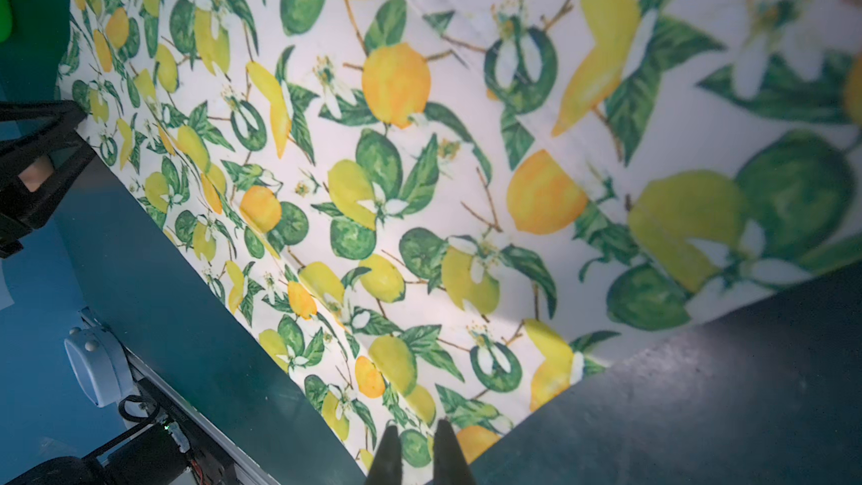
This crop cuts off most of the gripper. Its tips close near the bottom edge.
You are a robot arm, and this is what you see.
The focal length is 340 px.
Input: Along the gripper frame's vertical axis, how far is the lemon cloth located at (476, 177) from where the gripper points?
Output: 6.3 cm up
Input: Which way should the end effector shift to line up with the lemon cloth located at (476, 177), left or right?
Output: right
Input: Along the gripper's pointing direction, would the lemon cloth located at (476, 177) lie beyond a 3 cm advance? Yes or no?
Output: Yes
